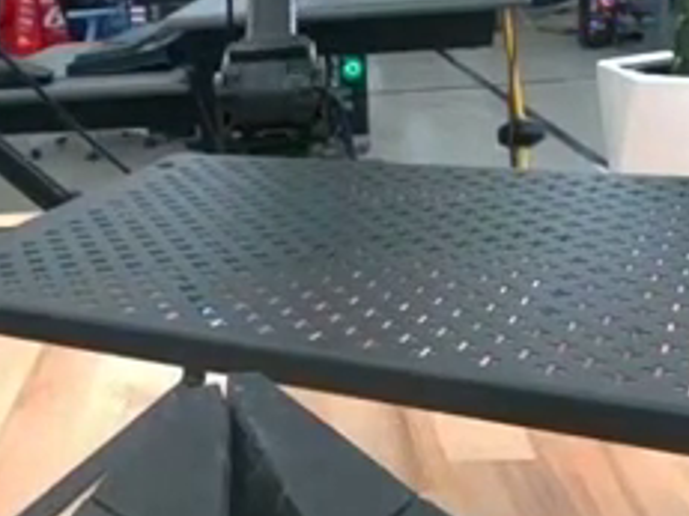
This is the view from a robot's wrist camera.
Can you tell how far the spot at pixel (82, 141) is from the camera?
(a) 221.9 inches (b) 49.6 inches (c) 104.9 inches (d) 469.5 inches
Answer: b
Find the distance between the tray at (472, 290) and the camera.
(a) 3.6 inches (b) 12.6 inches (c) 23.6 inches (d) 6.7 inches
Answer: b
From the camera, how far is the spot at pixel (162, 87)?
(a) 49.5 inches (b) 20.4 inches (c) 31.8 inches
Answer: a
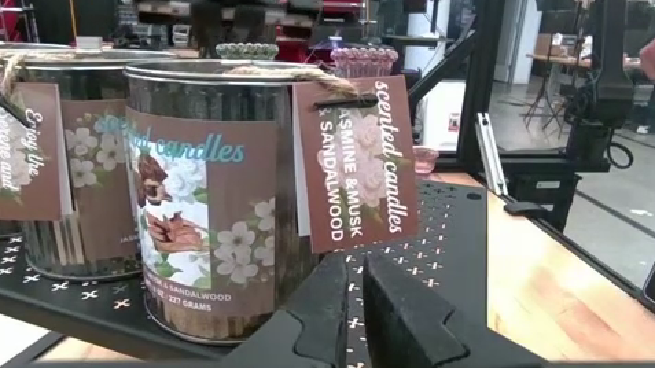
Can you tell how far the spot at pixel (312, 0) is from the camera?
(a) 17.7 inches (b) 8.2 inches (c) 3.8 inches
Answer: a
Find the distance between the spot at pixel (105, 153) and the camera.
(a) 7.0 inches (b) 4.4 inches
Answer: a
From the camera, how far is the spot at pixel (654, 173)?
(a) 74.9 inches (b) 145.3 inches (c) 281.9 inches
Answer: b
